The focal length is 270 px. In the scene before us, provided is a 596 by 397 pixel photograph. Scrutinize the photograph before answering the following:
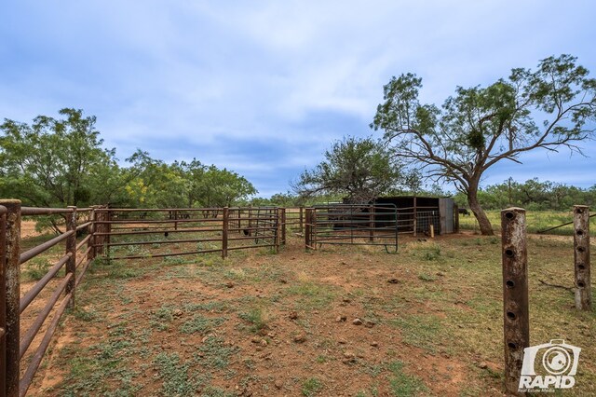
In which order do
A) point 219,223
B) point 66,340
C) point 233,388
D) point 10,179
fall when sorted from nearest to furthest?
point 233,388 < point 66,340 < point 10,179 < point 219,223

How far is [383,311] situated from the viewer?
3.64 m

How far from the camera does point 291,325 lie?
3125mm

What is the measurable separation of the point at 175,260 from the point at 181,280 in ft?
6.05

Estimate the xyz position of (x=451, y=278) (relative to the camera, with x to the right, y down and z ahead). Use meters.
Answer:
(3.01, 1.57, 5.37)

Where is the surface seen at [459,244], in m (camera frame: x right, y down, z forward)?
(6.11, 1.74, 10.33)

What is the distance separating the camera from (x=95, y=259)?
18.3ft

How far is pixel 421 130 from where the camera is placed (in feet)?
43.2

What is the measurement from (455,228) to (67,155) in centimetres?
1808

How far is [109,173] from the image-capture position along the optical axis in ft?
34.7

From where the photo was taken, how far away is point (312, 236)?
843 centimetres

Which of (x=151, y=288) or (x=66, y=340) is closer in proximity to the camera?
(x=66, y=340)

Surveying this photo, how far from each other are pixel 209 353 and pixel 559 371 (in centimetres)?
317

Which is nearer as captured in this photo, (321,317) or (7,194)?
(321,317)

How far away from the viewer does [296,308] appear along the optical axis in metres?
3.62

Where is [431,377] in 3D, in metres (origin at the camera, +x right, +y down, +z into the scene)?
(1.14, 1.53, 2.32)

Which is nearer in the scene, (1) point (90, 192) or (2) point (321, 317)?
(2) point (321, 317)

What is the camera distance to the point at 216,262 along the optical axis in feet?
20.4

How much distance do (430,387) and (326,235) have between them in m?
7.11

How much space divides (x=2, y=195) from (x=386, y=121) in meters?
15.2

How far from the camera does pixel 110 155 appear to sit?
38.2 feet

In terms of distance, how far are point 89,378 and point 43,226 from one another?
9.93m

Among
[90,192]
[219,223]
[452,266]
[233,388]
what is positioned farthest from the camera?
[219,223]
